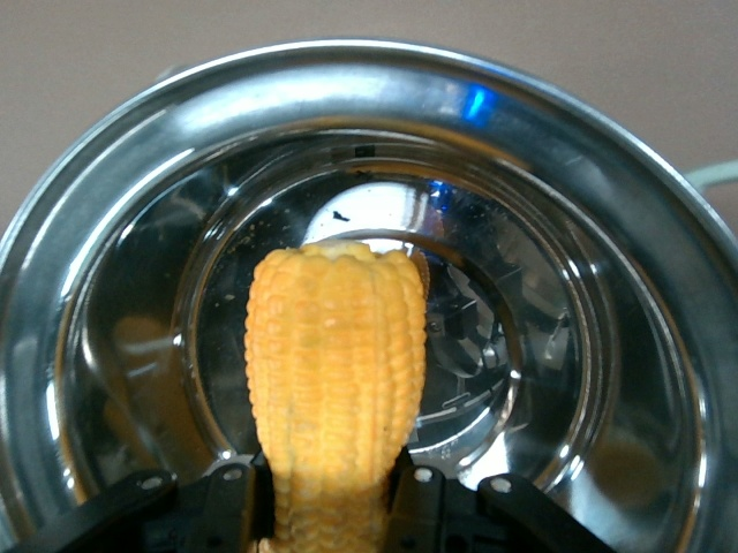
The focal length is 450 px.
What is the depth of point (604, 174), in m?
0.12
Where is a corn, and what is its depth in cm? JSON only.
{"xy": [337, 310], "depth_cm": 10.9}
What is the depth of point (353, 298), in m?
0.11
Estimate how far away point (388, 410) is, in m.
0.12
